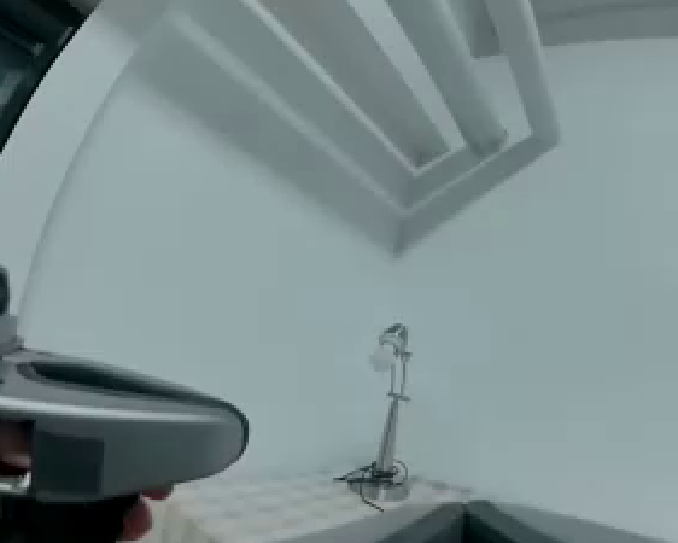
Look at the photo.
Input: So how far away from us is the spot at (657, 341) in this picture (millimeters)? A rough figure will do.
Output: 635
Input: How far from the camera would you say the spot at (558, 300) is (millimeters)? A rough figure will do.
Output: 847
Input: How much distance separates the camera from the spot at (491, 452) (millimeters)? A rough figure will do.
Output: 822
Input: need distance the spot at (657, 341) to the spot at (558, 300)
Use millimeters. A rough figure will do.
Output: 287
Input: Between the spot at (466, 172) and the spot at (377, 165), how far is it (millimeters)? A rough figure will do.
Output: 313
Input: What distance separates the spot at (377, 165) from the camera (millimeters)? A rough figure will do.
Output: 1238
